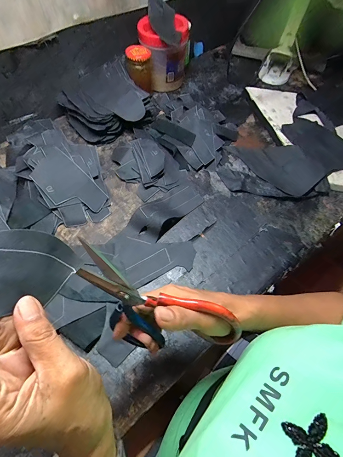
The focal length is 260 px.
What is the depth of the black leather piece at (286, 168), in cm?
57.1
